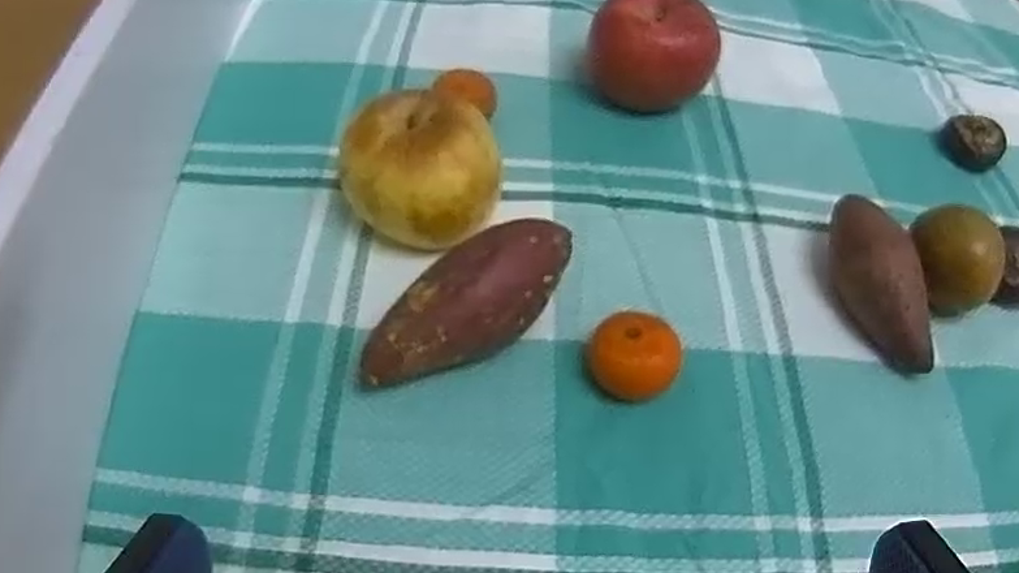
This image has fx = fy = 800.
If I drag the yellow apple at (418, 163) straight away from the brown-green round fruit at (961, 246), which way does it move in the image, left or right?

Left.

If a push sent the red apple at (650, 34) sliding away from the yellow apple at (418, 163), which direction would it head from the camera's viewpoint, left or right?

Right.

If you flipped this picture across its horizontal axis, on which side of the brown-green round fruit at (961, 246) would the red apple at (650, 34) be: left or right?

Left.

